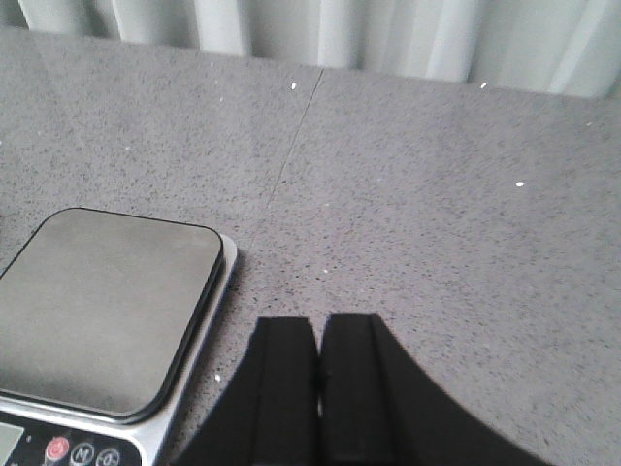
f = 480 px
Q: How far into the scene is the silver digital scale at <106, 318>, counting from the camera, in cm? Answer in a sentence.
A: The silver digital scale at <106, 318> sits about 30cm away.
